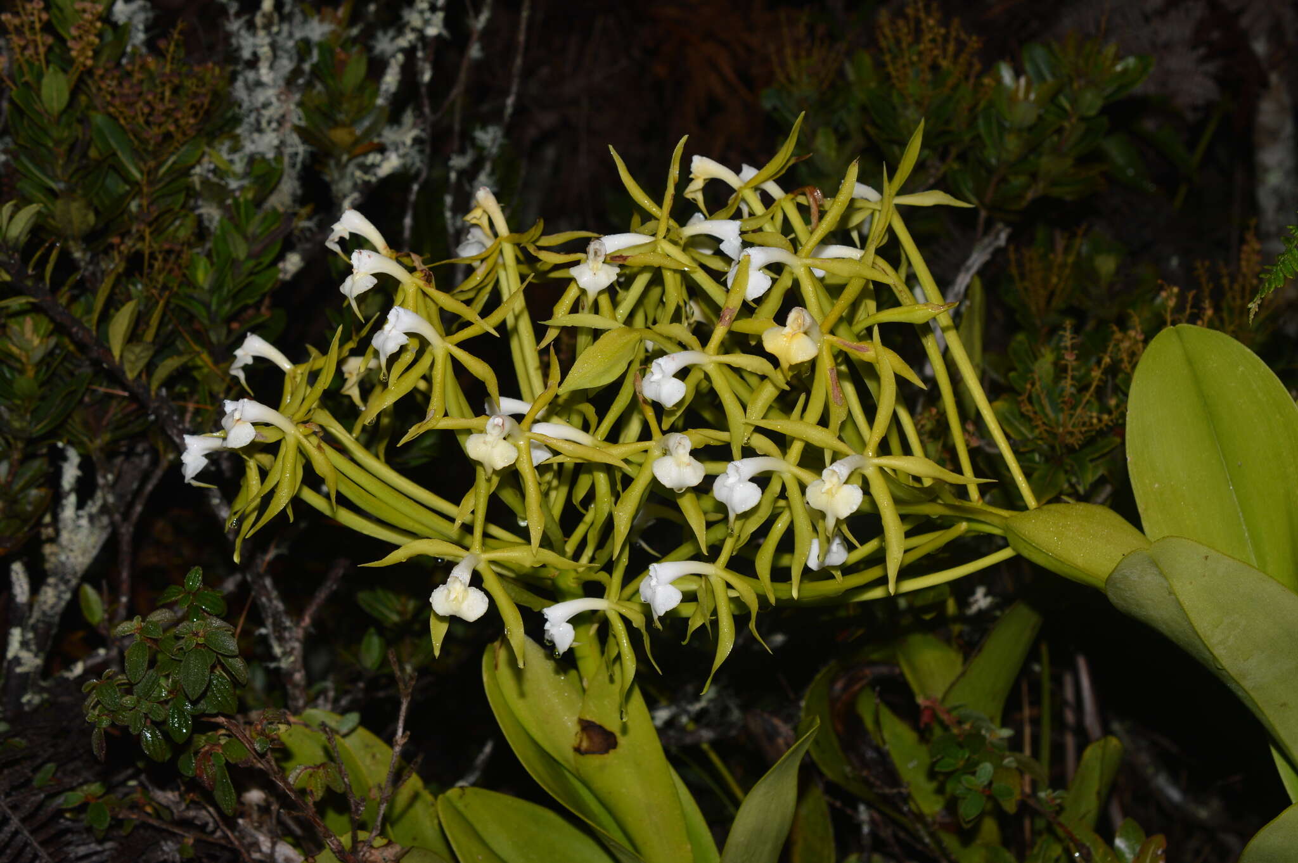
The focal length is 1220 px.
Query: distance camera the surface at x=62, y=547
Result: Approx. 72.6 cm
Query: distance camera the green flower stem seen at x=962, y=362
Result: Approx. 54.4 cm
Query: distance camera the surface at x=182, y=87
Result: Approx. 74.7 cm
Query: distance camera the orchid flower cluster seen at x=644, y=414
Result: Approx. 50.8 cm
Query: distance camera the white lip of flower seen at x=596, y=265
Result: Approx. 51.3 cm
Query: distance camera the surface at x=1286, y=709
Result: Approx. 49.2 cm
